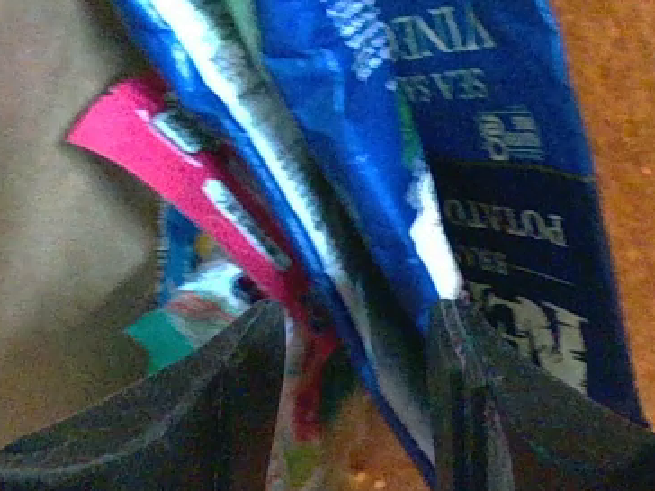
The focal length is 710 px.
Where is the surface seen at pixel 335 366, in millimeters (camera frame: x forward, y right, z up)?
(228, 3, -38)

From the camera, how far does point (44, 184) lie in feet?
0.61

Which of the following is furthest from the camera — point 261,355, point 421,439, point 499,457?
point 421,439

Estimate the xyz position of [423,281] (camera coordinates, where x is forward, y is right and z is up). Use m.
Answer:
(0.169, 0.023, -0.009)

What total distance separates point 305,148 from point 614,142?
0.12 metres

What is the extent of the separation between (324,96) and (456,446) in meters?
0.07

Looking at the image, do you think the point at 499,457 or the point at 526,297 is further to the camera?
the point at 526,297

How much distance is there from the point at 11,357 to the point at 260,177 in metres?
0.09

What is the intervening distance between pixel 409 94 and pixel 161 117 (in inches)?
3.21

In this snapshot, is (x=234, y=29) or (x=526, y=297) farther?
(x=526, y=297)

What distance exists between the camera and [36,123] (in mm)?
178

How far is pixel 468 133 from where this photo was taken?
214 millimetres

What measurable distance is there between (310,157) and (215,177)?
30 millimetres

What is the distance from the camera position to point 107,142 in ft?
0.59

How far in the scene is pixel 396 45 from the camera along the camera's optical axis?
220mm

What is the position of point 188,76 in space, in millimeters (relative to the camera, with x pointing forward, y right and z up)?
(163, -31, 38)

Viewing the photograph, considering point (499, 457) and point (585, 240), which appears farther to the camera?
point (585, 240)

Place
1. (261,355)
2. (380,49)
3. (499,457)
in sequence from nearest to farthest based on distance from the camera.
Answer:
(499,457), (261,355), (380,49)

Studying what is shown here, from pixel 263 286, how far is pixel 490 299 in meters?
0.09

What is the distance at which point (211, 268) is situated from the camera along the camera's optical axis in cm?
18.8

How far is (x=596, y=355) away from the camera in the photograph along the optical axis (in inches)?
8.27

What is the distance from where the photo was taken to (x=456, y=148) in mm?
222

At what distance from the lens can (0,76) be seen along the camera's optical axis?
165mm
